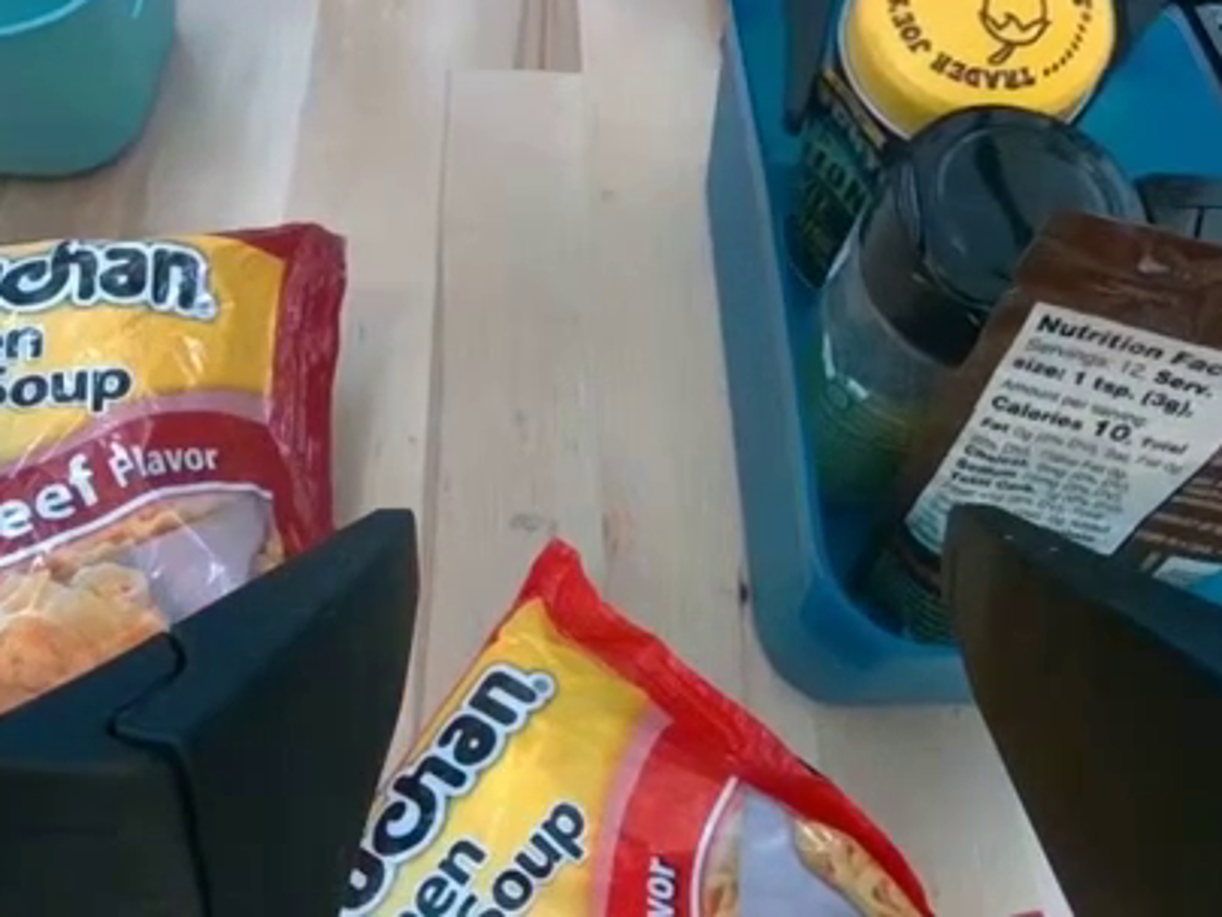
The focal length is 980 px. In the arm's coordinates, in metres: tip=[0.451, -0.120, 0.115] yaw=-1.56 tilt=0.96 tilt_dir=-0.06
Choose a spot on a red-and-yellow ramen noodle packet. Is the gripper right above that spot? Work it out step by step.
Red-and-yellow ramen noodle packet: pixel (603, 803)
Spot straight below the gripper: (620, 753)
Gap right in the image: about -0.003 m
Gap up in the image: about -0.009 m
Image right, in the arm's axes = (cos(yaw), sin(yaw)) = (cos(-1.56), sin(-1.56)) = (0.011, -1.000)
Image up, in the arm's axes = (-sin(yaw), cos(yaw)) = (1.000, 0.011)
Move = gap right * image right + gap up * image up = -0.003 * (0.011, -1.000) + (-0.009) * (1.000, 0.011) = (-0.009, 0.003) m
New position = tip + move = (0.451, -0.120) + (-0.009, 0.003) = (0.442, -0.117) m
Distance to move = sqrt((-0.009)^2 + 0.003^2) = 0.009 m
Lined up (within 0.02 m)? 0.009 < 0.02, so yes
